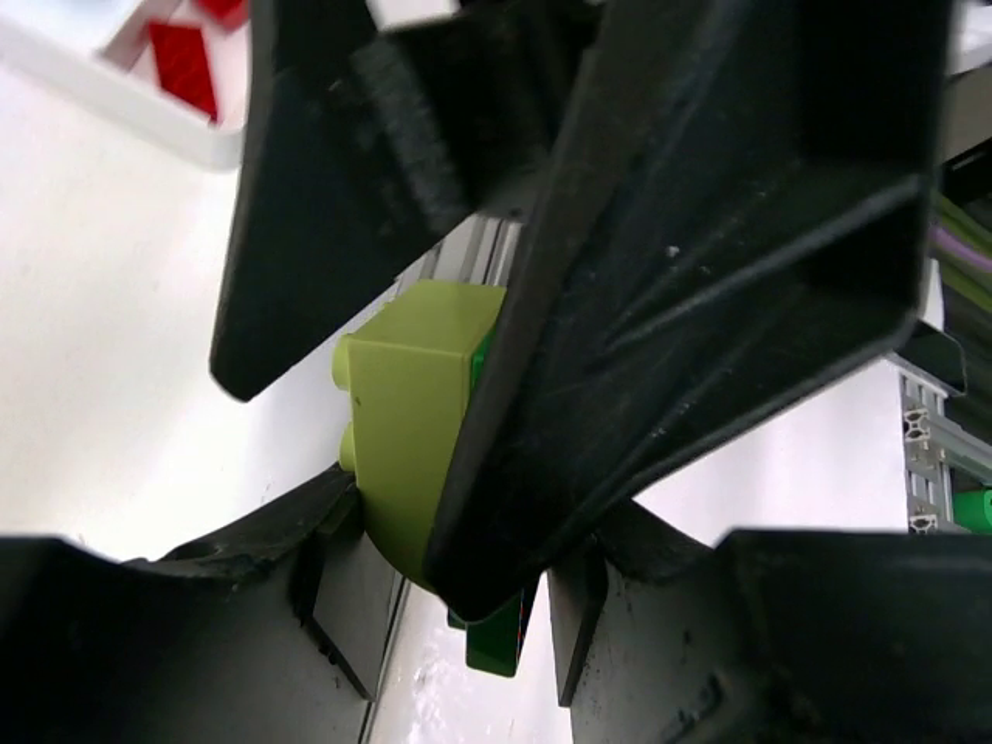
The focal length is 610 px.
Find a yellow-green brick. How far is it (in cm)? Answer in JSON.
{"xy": [405, 365], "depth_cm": 8.9}
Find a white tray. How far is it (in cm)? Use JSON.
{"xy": [95, 73], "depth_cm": 34.1}
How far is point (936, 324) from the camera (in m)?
0.755
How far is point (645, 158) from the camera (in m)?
0.062
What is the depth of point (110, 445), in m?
0.323
